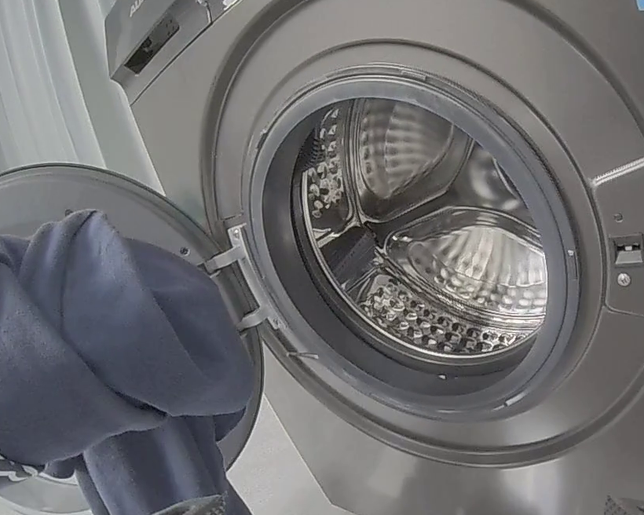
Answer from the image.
| the surface at (59, 341)-the surface at (375, 473) closer to camera | the surface at (59, 341) |
| measured depth of the blue garment near (76, 354) | 18.3 centimetres |
| Euclidean distance the blue garment near (76, 354) to the surface at (59, 341) | 1.1 centimetres |
